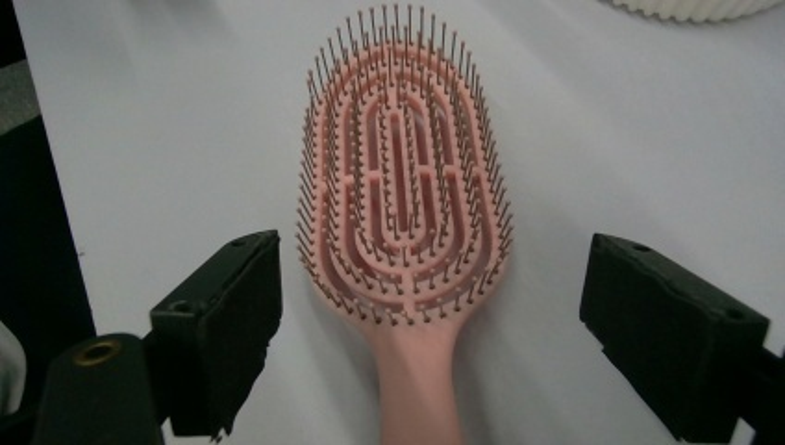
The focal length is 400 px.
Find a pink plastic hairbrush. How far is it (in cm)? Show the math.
Position in the image: (404, 227)
Endpoints: (299, 219), (510, 232)
Span in the image = √((510 - 299)² + (232 - 219)²) = 211 px
Actual span ≈ 8.0 cm
Distance = focal length × actual span / span in the image = 400 × 8.0 / 211 = 15.2 cm
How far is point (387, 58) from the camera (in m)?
0.17
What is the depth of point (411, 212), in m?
0.14
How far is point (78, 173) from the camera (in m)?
0.18
